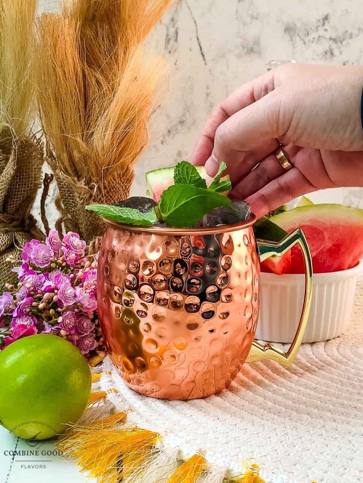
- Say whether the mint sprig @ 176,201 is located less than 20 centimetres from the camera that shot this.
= no
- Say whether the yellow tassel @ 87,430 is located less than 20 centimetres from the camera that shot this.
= no
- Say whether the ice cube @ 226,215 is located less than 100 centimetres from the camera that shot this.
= yes
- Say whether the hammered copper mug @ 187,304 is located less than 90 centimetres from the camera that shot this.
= yes
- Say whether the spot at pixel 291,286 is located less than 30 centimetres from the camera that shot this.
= no
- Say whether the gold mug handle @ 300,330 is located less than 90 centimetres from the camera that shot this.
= yes
